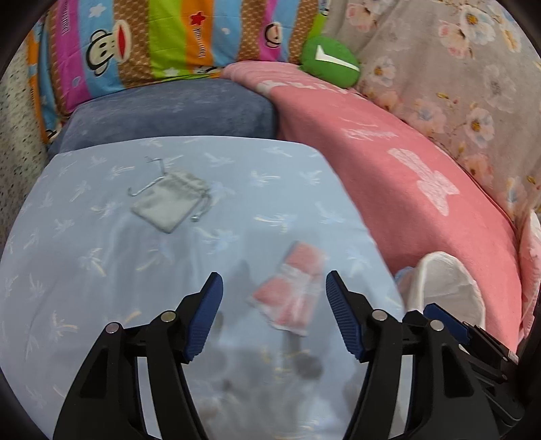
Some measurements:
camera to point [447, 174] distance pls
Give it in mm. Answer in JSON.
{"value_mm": 512}
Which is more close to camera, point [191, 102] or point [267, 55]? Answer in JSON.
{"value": "point [191, 102]"}
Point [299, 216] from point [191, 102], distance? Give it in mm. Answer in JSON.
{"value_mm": 526}
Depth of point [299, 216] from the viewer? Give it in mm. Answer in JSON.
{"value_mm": 293}
